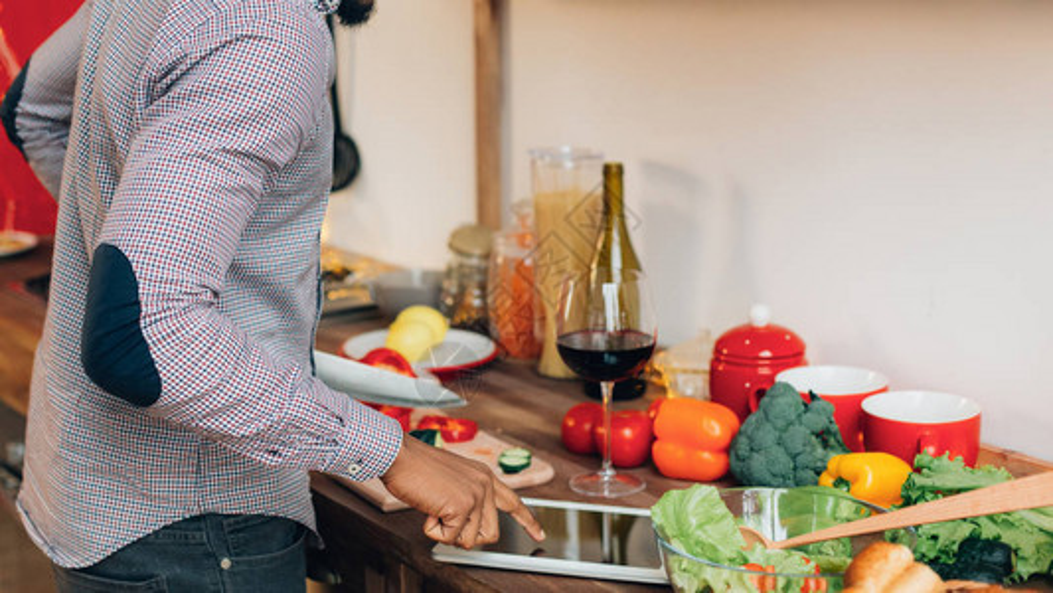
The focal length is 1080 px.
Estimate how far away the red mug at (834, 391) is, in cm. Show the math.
Edge pixels: (779, 372), (863, 449)
True size ≈ 13.4 cm
Size in the image = √((863 - 779)² + (449 - 372)²) = 114 px
Depth = focal length × true size / size in the image = 1080 × 13.4 / 114 = 126.9 cm
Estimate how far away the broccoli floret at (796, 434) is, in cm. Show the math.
Edge pixels: (729, 450), (850, 450)
True size ≈ 12.6 cm
Size in the image = 850 - 729 = 121 px
Depth = focal length × true size / size in the image = 1080 × 12.6 / 121 = 112.5 cm
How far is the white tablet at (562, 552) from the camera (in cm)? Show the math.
Edge pixels: (432, 548), (665, 573)
True size ≈ 22.3 cm
Size in the image = √((665 - 432)² + (573 - 548)²) = 234 px
Depth = focal length × true size / size in the image = 1080 × 22.3 / 234 = 102.9 cm
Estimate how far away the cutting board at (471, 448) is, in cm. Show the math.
Edge pixels: (334, 478), (521, 447)
True size ≈ 21.4 cm
Size in the image = √((521 - 334)² + (478 - 447)²) = 190 px
Depth = focal length × true size / size in the image = 1080 × 21.4 / 190 = 121.6 cm
